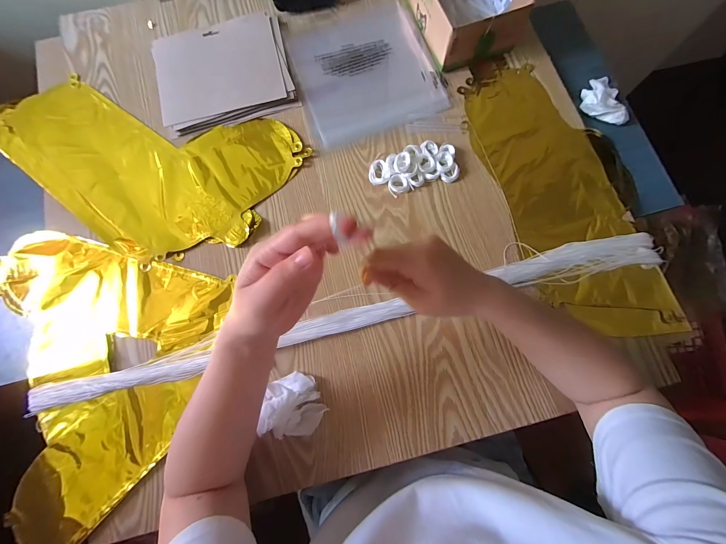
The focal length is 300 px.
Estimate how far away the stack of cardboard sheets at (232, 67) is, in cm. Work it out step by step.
Opposite edges: (157, 89), (285, 55)
True size ≈ 21.0 cm
Apparent size = √((285 − 157)² + (89 − 55)²) = 132 px
Depth = focal length × true size / apparent size = 300 × 21.0 / 132 = 47.7 cm
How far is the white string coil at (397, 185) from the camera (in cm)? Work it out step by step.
Opposite edges: (392, 174), (403, 193)
True size ≈ 3.1 cm
Apparent size = √((403 − 392)² + (193 − 174)²) = 22 px
Depth = focal length × true size / apparent size = 300 × 3.1 / 22 = 42.3 cm
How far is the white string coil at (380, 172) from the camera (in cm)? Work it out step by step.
Opposite edges: (378, 159), (378, 185)
True size ≈ 3.9 cm
Apparent size = 185 − 159 = 26 px
Depth = focal length × true size / apparent size = 300 × 3.9 / 26 = 45.0 cm
